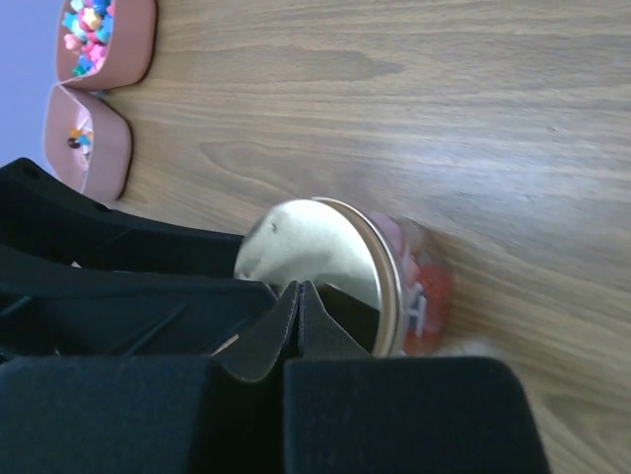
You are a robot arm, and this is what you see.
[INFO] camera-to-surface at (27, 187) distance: 0.165 meters
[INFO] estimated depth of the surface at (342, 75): 0.229 meters
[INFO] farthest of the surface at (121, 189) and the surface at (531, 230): the surface at (121, 189)
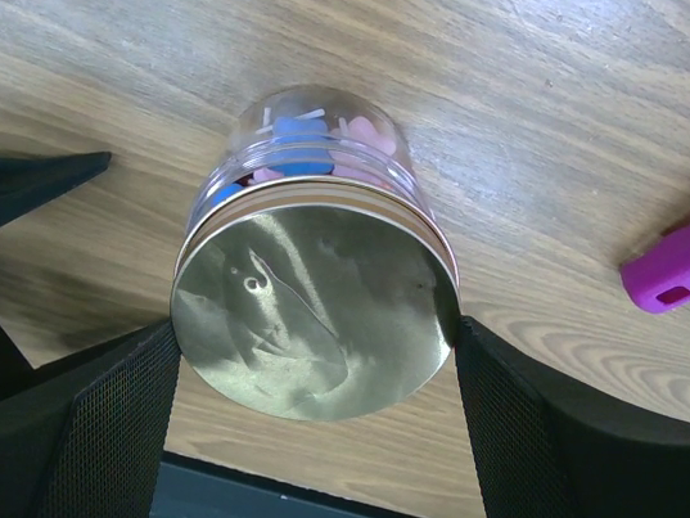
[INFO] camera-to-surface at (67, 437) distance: 0.084 meters
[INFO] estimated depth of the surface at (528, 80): 0.188 meters
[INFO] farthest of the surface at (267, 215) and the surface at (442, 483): the surface at (442, 483)
